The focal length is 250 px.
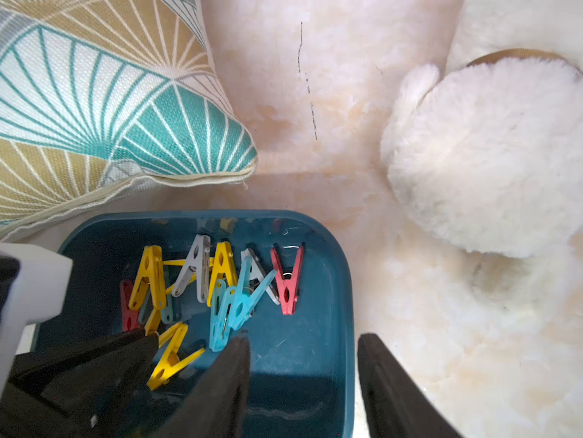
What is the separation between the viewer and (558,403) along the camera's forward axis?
174 millimetres

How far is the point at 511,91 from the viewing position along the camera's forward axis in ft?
0.417

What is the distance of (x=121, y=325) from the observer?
0.835ft

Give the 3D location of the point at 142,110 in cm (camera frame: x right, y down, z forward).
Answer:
(-9.1, -6.2, 15.4)

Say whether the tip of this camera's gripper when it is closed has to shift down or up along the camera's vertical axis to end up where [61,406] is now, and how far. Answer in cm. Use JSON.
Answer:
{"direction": "down", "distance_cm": 4.0}

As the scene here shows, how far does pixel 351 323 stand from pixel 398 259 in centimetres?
9.0

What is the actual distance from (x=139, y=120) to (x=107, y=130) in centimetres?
2.2

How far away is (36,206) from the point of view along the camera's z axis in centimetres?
19.3

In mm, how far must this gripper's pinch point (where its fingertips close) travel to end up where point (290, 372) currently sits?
141

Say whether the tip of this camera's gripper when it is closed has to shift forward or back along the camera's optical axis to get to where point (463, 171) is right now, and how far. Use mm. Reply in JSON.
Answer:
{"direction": "forward", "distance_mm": 34}

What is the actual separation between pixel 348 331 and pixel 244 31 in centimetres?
34.0

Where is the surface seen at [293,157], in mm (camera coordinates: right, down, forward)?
(3, -61, 260)

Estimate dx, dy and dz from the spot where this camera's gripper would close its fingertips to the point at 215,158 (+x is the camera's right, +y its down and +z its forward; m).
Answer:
(-0.055, -0.087, 0.072)

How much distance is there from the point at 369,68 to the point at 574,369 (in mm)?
301

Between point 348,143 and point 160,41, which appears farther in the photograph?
point 348,143

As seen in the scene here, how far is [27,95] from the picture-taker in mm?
149

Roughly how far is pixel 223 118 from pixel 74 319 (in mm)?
214

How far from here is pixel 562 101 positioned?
0.120m

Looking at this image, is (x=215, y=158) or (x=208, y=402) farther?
(x=215, y=158)

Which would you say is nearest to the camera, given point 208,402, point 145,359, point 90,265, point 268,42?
point 208,402

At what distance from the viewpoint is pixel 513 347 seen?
187 millimetres

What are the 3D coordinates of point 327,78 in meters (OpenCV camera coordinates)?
(0.041, -0.147, 0.271)

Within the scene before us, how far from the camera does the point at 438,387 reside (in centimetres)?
19.2

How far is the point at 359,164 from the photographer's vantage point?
0.799 ft

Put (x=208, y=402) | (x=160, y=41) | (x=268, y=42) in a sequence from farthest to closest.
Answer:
(x=268, y=42)
(x=160, y=41)
(x=208, y=402)

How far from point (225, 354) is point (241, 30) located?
0.352m

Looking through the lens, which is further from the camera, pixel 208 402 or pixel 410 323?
pixel 410 323
